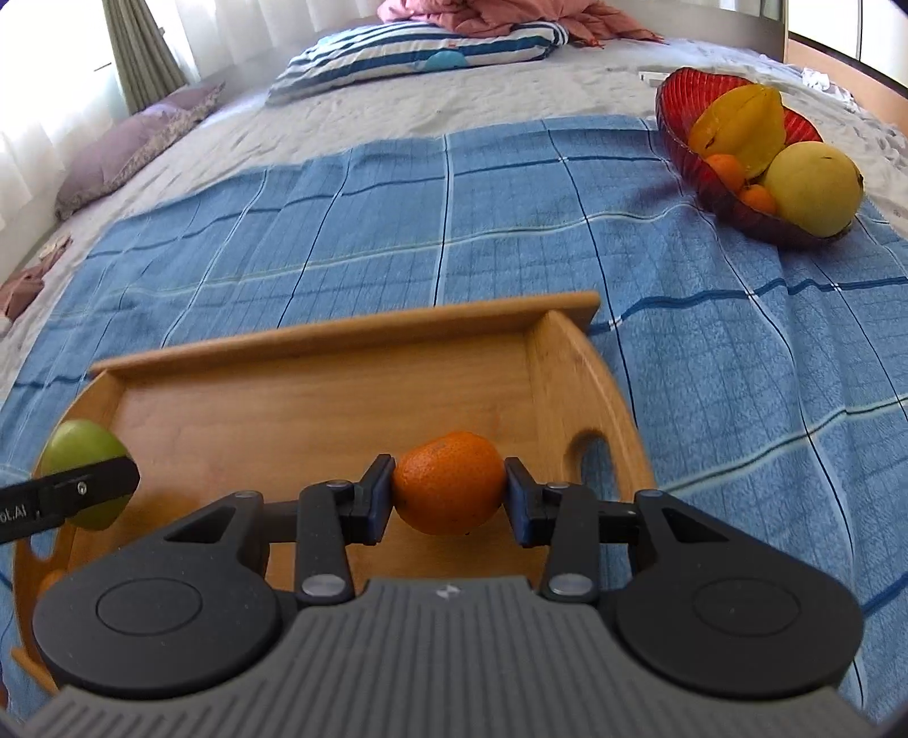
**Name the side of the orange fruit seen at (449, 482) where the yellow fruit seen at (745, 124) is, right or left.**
right

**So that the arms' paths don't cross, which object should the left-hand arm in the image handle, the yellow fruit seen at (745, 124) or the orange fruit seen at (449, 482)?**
the orange fruit

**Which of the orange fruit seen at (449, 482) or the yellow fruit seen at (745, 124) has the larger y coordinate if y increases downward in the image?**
the orange fruit

